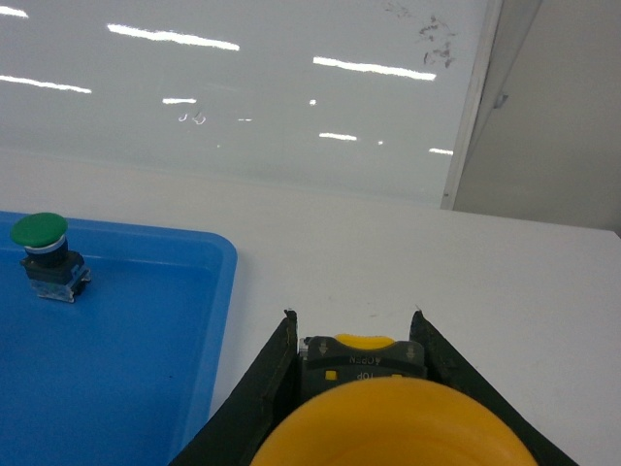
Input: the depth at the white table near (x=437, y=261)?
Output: 47.5 cm.
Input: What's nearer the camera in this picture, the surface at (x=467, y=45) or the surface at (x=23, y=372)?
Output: The surface at (x=23, y=372).
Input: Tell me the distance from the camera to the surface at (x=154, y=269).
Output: 38.7 cm.
